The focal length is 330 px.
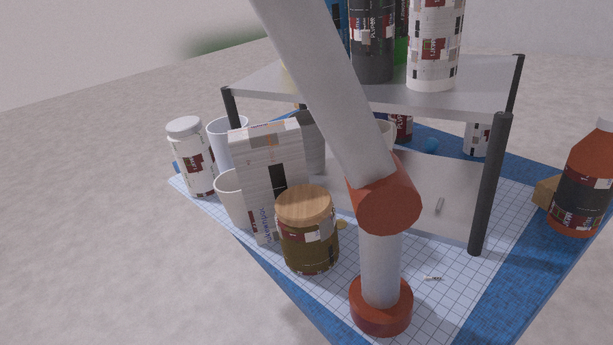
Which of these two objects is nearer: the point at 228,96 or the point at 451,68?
the point at 451,68

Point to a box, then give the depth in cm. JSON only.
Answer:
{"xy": [267, 169], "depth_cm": 46.1}

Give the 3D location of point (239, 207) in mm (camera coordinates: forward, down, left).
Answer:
(535, 55, 108)

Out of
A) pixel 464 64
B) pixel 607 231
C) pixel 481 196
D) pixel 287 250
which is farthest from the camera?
pixel 607 231

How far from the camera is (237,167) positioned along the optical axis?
0.449m

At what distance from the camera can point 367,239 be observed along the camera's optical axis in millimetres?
323

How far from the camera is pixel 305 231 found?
418 millimetres

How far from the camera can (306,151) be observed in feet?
2.037

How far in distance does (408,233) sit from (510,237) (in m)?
0.141

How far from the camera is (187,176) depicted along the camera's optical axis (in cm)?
62.8

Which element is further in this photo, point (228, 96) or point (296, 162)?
point (228, 96)

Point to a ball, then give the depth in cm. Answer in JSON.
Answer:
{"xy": [431, 144], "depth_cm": 67.9}

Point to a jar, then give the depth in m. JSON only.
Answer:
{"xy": [193, 155], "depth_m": 0.600}

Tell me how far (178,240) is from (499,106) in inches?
60.04

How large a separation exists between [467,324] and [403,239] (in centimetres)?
14.5

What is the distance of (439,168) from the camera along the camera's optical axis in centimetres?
62.1

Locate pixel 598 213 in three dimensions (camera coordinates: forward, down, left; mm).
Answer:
(441, 55, -385)

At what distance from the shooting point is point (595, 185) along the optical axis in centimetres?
41.9

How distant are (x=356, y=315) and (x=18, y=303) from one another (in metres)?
1.656

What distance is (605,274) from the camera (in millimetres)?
1171
